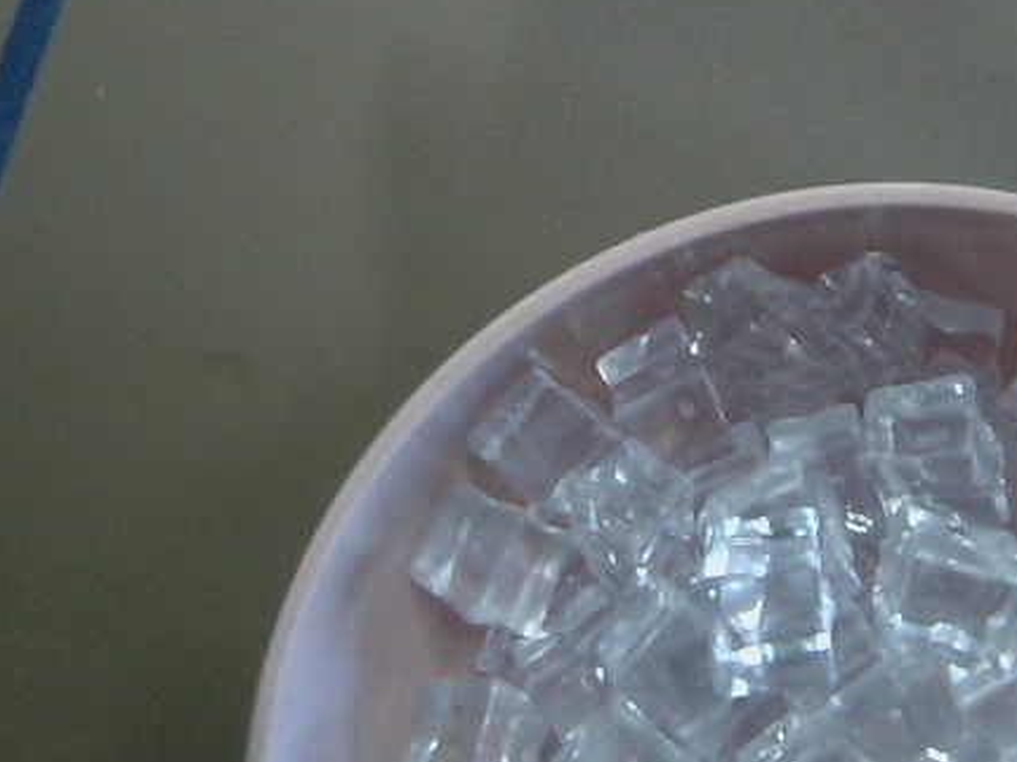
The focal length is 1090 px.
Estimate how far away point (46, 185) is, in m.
0.264
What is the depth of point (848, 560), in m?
0.210
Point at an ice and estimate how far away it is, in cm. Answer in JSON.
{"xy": [487, 557], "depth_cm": 22.1}
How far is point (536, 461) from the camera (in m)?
0.215
